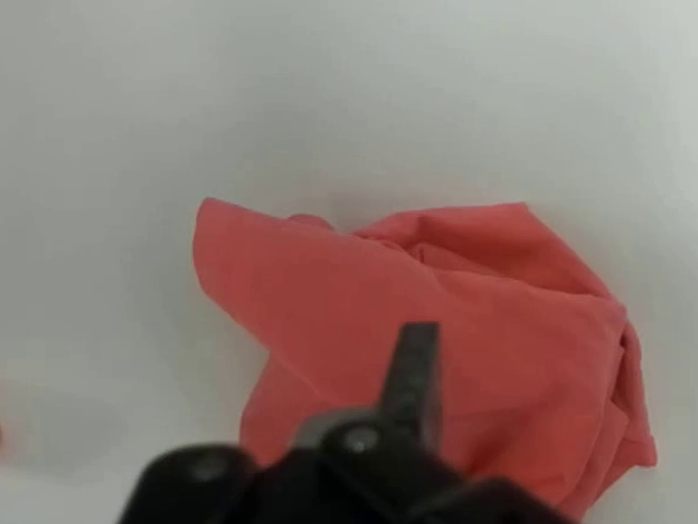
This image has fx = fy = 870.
What's the range from the camera to the sweatshirt at column 476, row 331?
=> 32.1 cm.
What's the range from the camera to point column 270, row 519?
=> 11.3 cm.
What's the range from the camera to point column 273, row 82?
=> 37.5 cm.
What's the range from the camera to point column 412, row 394?
=> 13.0 cm.
What's the range from the camera to point column 362, row 454?
=> 11.4 cm.
What's the range from the camera to point column 650, row 372?
=> 40.4 cm.
Calculate the distance from point column 270, row 519 to point column 273, row 82.
=> 28.4 cm.
